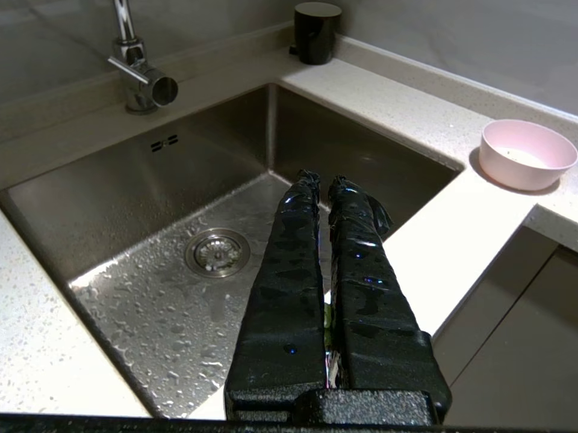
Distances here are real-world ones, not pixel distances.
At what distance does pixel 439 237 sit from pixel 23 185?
1.708ft

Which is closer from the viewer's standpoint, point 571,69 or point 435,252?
point 435,252

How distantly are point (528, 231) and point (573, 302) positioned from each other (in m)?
0.122

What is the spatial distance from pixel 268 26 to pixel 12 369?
2.448ft

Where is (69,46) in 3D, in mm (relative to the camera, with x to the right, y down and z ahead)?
(-317, -246, 562)

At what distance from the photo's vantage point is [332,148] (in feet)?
2.380

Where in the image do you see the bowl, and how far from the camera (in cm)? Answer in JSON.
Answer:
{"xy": [528, 154], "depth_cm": 57.1}

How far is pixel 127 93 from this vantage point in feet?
1.936

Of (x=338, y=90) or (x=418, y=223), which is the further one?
(x=338, y=90)

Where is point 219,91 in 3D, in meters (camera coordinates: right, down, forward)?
(-0.123, -0.221, 0.696)

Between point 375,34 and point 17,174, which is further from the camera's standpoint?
point 375,34

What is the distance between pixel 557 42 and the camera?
56.9cm

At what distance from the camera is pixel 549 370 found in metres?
0.640

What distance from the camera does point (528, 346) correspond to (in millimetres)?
644

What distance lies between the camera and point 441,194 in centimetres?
50.7

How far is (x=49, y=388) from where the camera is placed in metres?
0.303

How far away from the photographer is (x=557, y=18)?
0.556 m

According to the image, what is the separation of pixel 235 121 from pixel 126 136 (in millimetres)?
211
